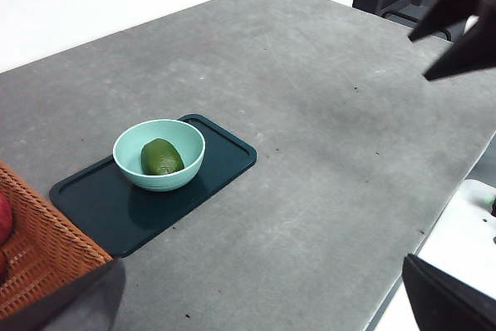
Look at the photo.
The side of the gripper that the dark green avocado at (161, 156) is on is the left.
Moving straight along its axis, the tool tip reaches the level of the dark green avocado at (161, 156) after 0.40 meters.
